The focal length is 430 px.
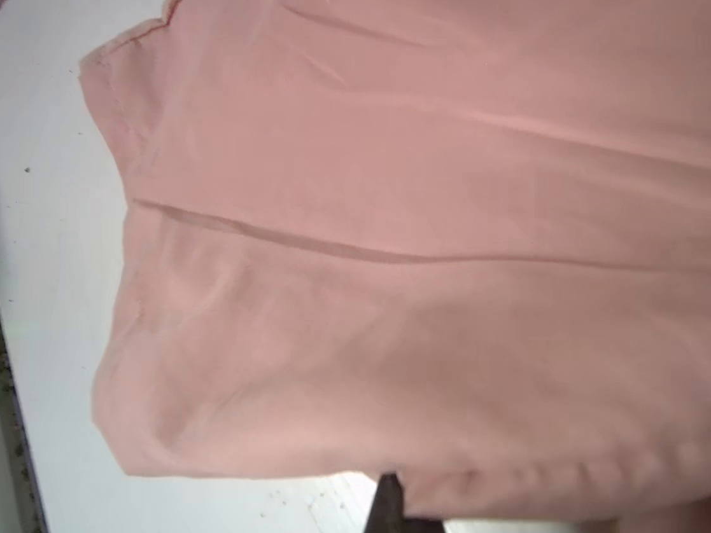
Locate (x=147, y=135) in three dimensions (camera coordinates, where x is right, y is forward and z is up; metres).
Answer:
(-0.112, 0.248, 0.068)

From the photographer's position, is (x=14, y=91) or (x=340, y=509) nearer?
(x=340, y=509)

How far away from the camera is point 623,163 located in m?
0.117

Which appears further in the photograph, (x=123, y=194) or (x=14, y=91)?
(x=14, y=91)

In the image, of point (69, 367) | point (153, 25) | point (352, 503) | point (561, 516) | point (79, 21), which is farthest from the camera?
point (79, 21)

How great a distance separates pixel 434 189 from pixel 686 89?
80 millimetres

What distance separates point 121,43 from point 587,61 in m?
0.279

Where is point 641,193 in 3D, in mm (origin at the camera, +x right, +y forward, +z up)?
(82, 113, 19)

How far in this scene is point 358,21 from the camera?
18.0cm

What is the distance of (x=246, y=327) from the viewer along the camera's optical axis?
0.173 m

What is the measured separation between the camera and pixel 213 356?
179mm

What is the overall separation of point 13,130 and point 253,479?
1.035 ft

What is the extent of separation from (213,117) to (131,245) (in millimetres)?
73

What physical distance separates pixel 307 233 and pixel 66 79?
261 mm

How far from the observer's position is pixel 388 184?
0.513 ft

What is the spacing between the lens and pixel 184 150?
22.3 centimetres

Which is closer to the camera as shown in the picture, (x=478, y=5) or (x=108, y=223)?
(x=478, y=5)

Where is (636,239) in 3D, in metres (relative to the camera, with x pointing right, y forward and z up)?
(0.079, 0.111, 0.007)

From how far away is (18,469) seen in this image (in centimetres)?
25.9

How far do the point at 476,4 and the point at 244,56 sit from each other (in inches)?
4.57

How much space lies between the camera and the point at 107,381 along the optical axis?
213 millimetres

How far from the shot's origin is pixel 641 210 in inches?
4.41

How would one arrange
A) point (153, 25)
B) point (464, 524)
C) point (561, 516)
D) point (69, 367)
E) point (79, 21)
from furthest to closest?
point (79, 21) → point (153, 25) → point (69, 367) → point (464, 524) → point (561, 516)
